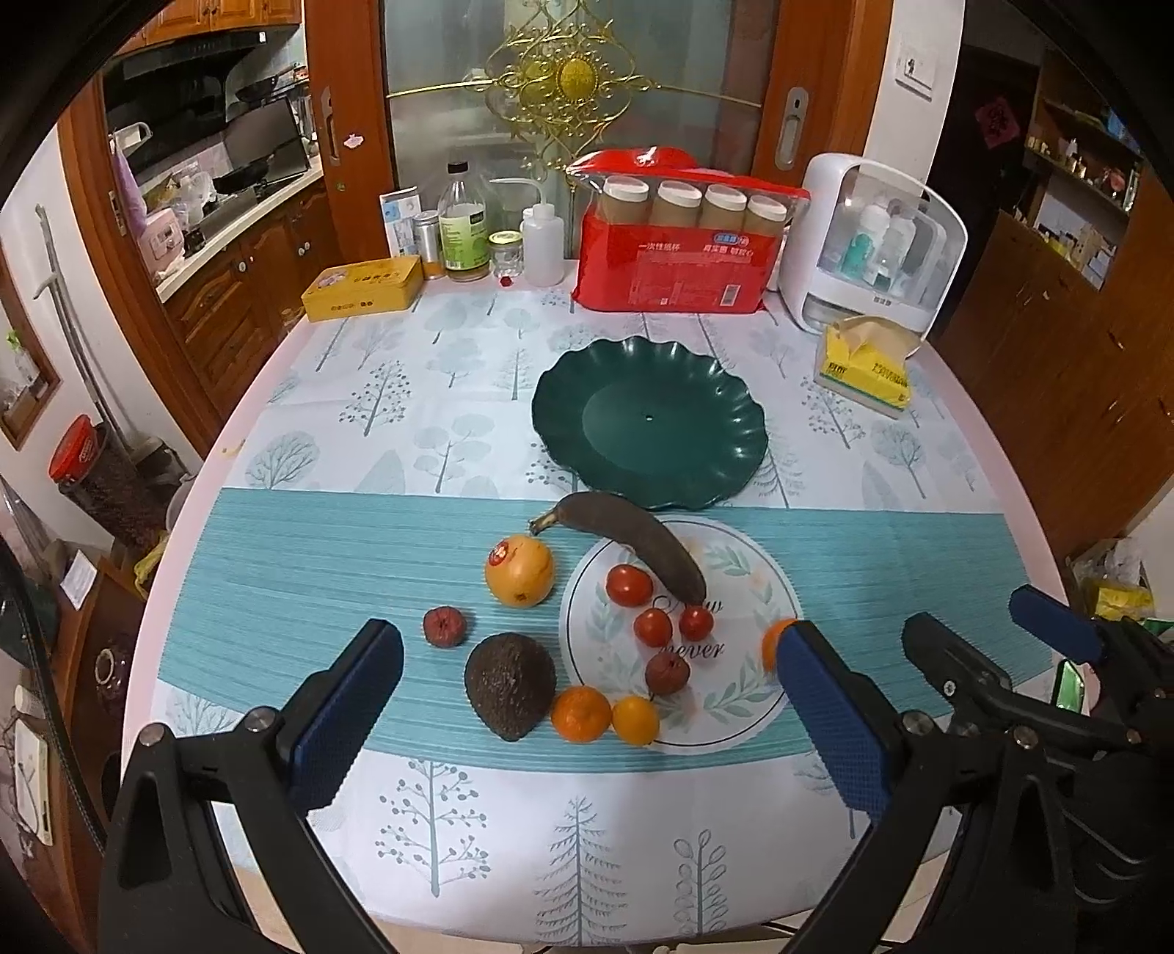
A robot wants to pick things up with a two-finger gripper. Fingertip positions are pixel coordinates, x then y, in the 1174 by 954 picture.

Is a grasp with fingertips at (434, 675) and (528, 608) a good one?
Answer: No

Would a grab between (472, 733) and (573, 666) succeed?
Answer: Yes

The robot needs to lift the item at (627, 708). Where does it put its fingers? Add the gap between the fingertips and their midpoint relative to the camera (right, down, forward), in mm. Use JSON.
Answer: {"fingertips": [[509, 754], [544, 637]], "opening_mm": 87, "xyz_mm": [-39, 133, 283]}

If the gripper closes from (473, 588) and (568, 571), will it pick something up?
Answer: Yes

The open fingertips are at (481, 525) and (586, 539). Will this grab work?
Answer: No

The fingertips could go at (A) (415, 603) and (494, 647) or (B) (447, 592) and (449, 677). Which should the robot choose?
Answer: B

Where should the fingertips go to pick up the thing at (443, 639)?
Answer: [[420, 652], [477, 613]]

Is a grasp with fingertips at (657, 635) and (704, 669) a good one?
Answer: No

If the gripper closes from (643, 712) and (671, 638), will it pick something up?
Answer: No

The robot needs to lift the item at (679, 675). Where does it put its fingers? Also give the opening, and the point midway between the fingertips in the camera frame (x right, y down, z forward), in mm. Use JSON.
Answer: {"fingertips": [[624, 666], [703, 688]], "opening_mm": 61, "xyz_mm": [59, 133, 310]}

